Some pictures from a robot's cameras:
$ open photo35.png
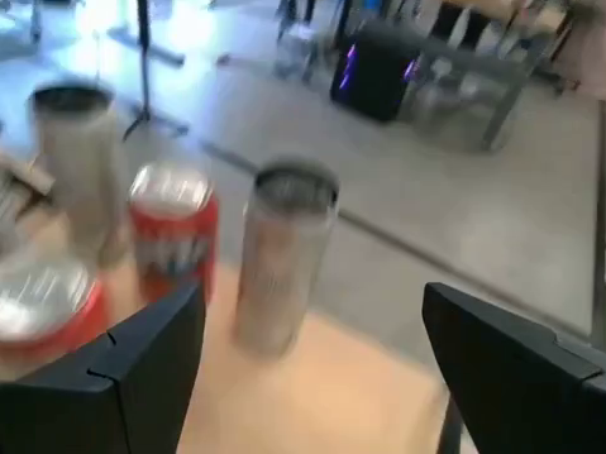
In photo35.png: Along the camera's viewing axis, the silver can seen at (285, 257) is 25.0 cm out.
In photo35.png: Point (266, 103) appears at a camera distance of 277.7 cm.
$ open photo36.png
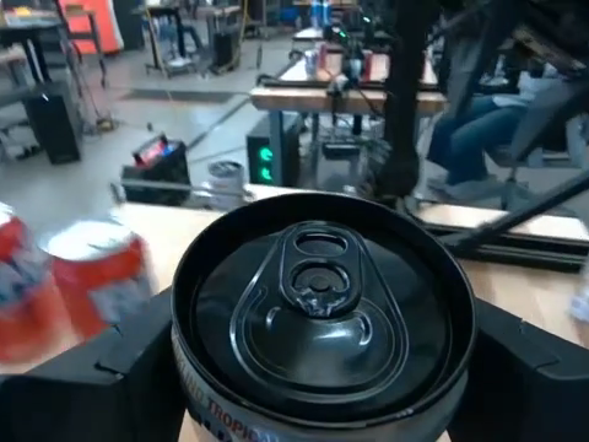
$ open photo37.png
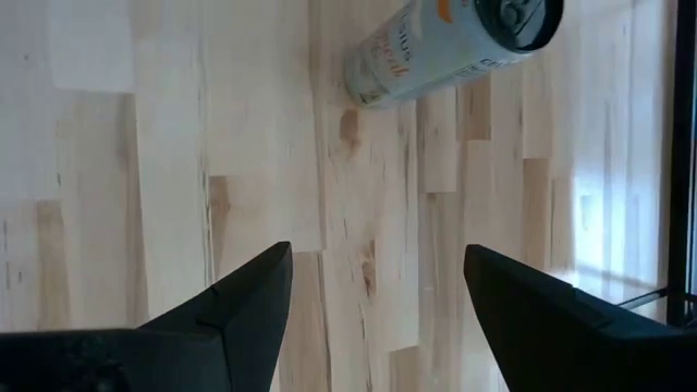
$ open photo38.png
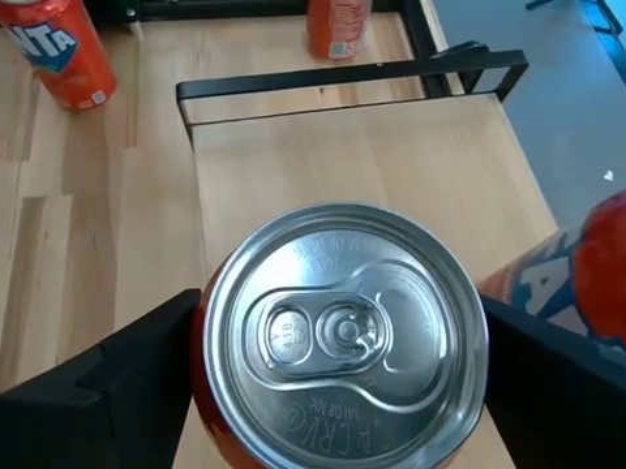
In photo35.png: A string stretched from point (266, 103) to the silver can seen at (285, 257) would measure 268.0 cm.
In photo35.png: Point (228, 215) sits 192.0 cm from the camera.
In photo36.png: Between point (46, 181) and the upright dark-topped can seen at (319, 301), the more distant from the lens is point (46, 181).
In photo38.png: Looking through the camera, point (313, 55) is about 47.4 cm away.
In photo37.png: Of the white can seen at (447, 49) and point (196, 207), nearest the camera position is the white can seen at (447, 49).
